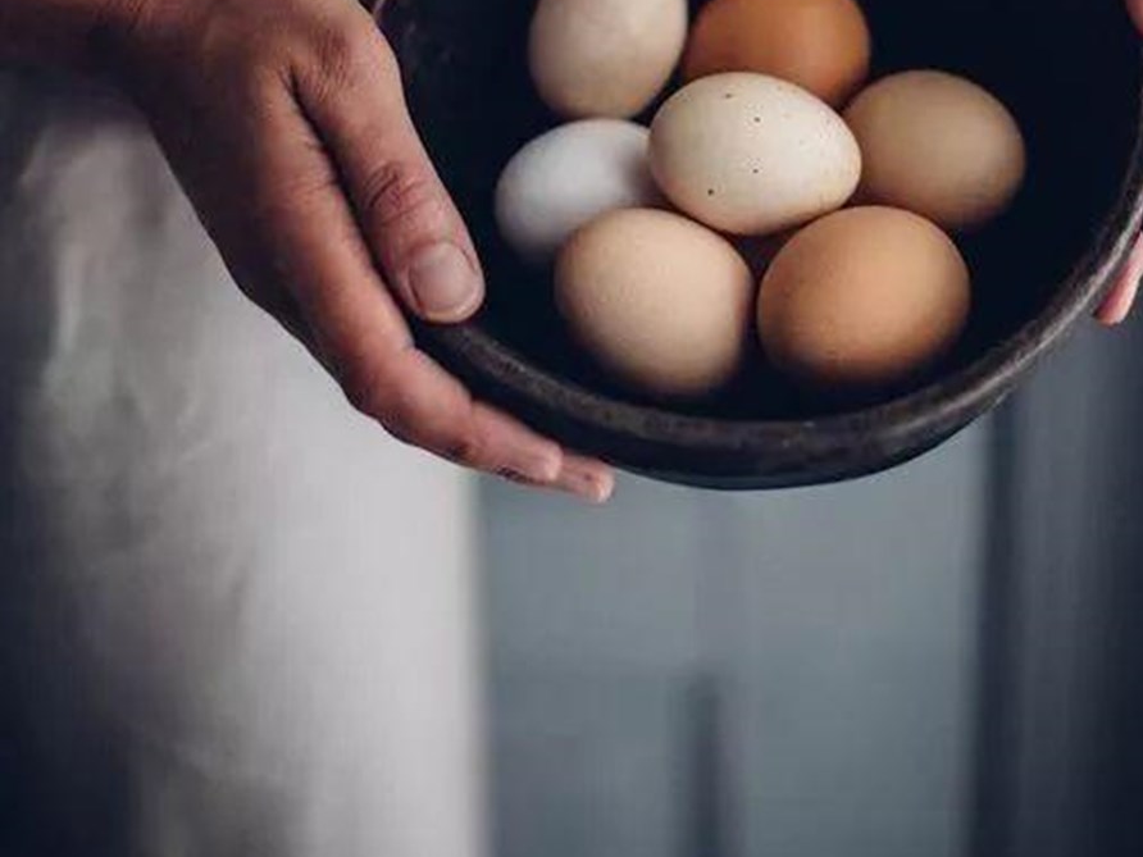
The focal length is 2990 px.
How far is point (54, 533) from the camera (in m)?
0.855
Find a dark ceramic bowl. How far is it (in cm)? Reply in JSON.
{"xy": [924, 5], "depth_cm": 85.0}
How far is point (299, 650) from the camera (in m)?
0.882
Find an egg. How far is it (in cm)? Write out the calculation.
Position in the image: (863, 299)
Endpoints: (759, 332), (965, 264)
Size in pixels = sqrt((965 - 759)**2 + (332 - 264)**2) = 217 px
True size ~ 5.5 cm
Distance from the camera = focal length * true size / size in pixels = 2990 * 5.5 / 217 = 75.8 cm
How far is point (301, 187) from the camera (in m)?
0.743
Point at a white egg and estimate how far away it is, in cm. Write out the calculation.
Position in the image: (751, 153)
Endpoints: (650, 137), (857, 168)
Size in pixels = sqrt((857 - 650)**2 + (168 - 137)**2) = 209 px
True size ~ 5.6 cm
Distance from the camera = focal length * true size / size in pixels = 2990 * 5.6 / 209 = 80.1 cm
